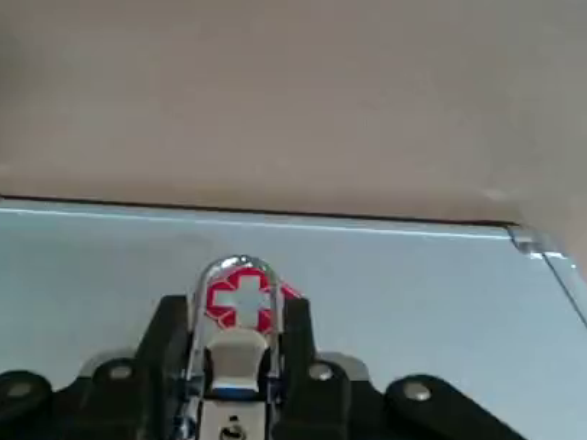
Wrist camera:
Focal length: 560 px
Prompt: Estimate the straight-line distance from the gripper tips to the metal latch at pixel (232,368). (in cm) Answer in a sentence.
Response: The Euclidean distance from the gripper fingertips to the metal latch at pixel (232,368) is 1.2 centimeters.

